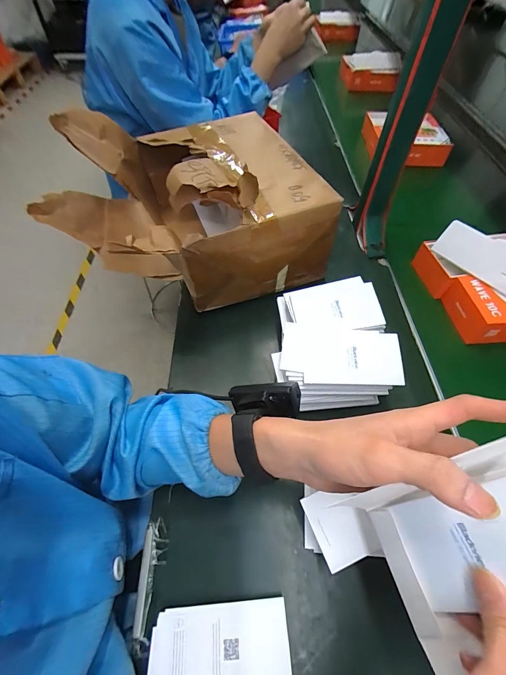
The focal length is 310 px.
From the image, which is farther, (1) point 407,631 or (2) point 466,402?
(1) point 407,631

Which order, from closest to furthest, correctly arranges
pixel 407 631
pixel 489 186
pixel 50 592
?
pixel 50 592 < pixel 407 631 < pixel 489 186

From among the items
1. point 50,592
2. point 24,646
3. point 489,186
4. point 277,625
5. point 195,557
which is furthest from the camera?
point 489,186

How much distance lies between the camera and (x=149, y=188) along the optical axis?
2.105ft

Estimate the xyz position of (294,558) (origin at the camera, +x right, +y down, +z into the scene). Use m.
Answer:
(0.047, 0.247, 0.341)

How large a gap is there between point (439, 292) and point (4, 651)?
2.161 ft

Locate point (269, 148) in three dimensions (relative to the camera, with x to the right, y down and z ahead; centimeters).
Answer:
(2.9, -32.6, 52.8)

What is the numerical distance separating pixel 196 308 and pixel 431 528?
41.1cm

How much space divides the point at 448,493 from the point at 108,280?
179.0cm

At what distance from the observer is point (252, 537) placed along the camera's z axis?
0.36m

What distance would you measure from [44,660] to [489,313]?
2.047ft

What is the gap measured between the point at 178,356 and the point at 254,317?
142mm

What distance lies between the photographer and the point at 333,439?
21.3 cm

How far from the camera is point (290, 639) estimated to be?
30.4 cm

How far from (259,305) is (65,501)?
0.37 meters

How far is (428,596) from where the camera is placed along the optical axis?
0.715ft

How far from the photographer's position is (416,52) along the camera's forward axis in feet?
1.34

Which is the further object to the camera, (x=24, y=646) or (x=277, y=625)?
(x=277, y=625)

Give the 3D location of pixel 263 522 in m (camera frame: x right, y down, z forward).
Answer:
(0.012, 0.220, 0.364)

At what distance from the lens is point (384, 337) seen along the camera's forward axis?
390 mm

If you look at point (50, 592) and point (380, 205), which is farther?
point (380, 205)

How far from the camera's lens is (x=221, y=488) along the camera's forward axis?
0.29 meters

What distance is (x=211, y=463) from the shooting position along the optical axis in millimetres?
282
